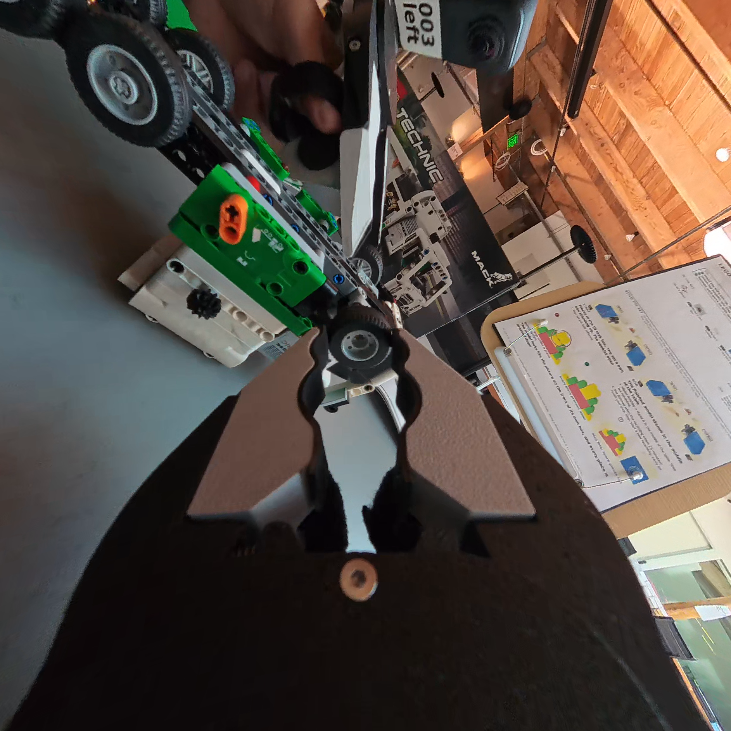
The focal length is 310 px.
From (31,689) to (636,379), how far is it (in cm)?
60.3

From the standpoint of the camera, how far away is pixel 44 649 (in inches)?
3.39

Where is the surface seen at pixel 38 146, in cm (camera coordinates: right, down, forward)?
(-15.9, -10.7, 15.0)

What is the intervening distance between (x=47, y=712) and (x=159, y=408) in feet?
0.386

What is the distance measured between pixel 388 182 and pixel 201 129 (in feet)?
1.333

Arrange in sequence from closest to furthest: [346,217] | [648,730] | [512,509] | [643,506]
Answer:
[648,730] < [512,509] < [346,217] < [643,506]

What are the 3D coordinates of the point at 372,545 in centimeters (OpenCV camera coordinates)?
(0.4, 12.5, 21.8)

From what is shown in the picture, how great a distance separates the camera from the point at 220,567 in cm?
5.1

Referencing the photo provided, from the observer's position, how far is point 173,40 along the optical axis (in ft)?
0.408

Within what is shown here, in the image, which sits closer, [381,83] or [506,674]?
[506,674]

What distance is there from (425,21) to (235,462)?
274 mm

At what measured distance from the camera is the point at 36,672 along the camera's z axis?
0.083 meters

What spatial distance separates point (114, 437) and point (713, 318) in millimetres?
756

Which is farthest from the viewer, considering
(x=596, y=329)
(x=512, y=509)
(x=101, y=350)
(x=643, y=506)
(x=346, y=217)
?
(x=596, y=329)

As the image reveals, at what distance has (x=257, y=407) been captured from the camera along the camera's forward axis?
0.292 ft

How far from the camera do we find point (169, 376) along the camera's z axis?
0.501 feet

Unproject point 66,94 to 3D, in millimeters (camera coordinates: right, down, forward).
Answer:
(-173, -156, 177)

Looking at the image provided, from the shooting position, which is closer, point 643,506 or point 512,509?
point 512,509

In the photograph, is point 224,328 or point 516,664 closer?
point 516,664

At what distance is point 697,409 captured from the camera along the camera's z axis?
0.442 metres

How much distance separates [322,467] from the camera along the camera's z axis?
8.0 cm

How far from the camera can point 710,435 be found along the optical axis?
0.431 m

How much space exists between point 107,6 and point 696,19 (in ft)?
14.378
